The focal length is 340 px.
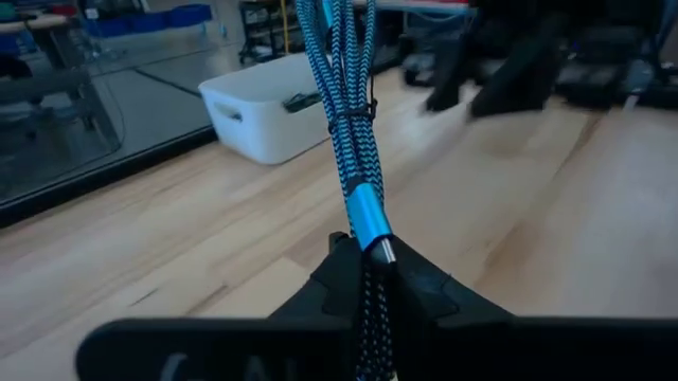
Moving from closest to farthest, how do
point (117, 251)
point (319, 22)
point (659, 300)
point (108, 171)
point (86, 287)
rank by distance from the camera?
point (319, 22) < point (659, 300) < point (86, 287) < point (117, 251) < point (108, 171)

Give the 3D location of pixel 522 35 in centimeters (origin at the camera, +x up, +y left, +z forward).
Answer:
(12.1, -13.8, 25.9)

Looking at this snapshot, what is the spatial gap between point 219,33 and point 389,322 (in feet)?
15.692

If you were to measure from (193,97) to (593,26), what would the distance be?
3.437 m

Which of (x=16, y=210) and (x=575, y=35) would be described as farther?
(x=16, y=210)

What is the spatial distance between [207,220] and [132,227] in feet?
0.244

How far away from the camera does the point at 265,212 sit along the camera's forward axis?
348mm

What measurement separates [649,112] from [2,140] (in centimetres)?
347.5

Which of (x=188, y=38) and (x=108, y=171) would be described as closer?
(x=108, y=171)

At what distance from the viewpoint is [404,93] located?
609 millimetres

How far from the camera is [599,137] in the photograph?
439 mm

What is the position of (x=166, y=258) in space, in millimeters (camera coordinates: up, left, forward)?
(-57, 154, 300)

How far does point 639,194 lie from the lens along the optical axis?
1.107 feet

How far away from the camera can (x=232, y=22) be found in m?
4.068

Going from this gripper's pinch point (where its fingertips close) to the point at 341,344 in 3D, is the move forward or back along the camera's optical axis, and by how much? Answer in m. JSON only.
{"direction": "back", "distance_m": 0.074}

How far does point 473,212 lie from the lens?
12.99 inches

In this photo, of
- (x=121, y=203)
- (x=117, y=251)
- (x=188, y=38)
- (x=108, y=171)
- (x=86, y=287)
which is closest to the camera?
(x=86, y=287)

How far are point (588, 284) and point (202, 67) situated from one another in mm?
4368

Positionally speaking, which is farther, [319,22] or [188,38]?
[188,38]

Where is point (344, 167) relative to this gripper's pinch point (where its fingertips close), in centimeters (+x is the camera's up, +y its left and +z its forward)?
(2.8, 0.9, 0.5)

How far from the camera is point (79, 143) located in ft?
8.208

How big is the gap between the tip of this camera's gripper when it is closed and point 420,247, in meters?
0.195

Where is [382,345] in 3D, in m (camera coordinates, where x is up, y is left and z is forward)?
(-0.040, -0.011, 0.090)

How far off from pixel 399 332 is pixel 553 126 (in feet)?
1.638

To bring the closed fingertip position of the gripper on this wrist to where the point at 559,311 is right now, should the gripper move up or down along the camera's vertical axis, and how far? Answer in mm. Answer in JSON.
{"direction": "down", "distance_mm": 63}

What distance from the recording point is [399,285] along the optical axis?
7.8cm

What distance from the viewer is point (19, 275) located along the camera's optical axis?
29.2 cm
